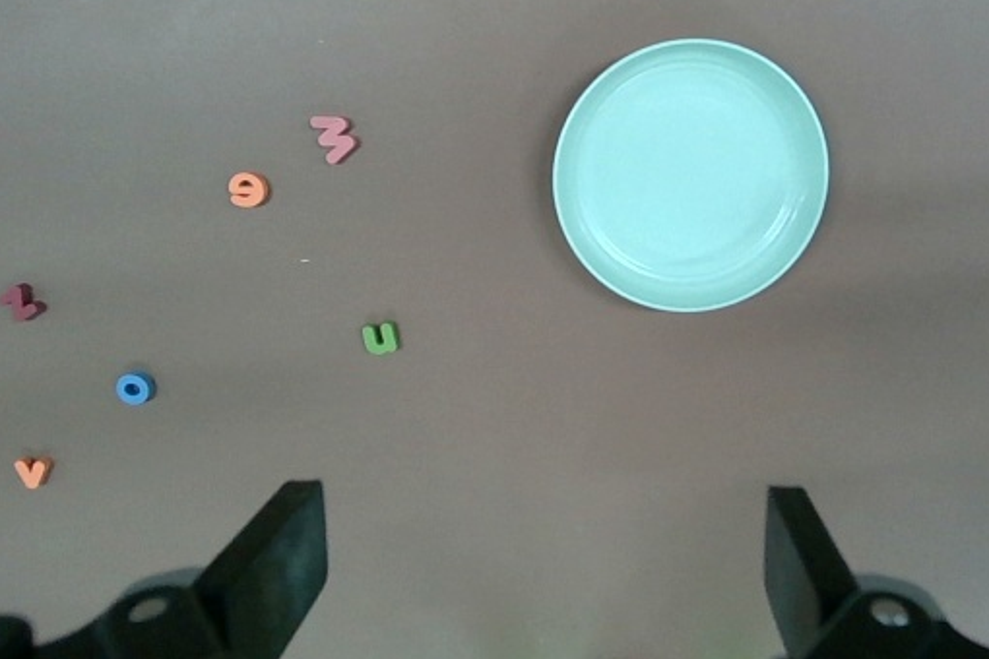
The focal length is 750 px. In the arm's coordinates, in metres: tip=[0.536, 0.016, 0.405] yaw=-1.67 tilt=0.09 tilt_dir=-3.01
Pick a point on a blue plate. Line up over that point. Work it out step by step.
Blue plate: pixel (689, 157)
Where the gripper would land: (570, 204)
Error right in the image: about 0.087 m
Error up in the image: about 0.031 m
Image right, in the arm's axes = (cos(yaw), sin(yaw)) = (cos(-1.67), sin(-1.67)) = (-0.099, -0.995)
Image up, in the arm's axes = (-sin(yaw), cos(yaw)) = (0.995, -0.099)
Move = error right * image right + error up * image up = 0.087 * (-0.099, -0.995) + 0.031 * (0.995, -0.099) = (0.022, -0.090) m
Target = tip + move = (0.536, 0.016) + (0.022, -0.090) = (0.558, -0.074) m
Distance to move = sqrt(0.022^2 + (-0.090)^2) = 0.093 m
Already lined up (within 0.02 m)? 0.093 >= 0.02, so no
